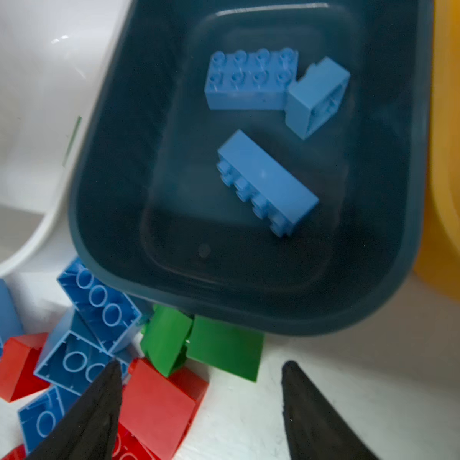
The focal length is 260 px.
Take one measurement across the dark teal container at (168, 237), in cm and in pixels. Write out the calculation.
Physical span ≈ 16.3 cm
Opposite edges: (81, 156), (425, 170)
Span in pixels = √((425 − 81)² + (170 − 156)²) = 344 px
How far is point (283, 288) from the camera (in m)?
0.161
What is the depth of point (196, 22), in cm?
22.2
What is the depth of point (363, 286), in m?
0.107
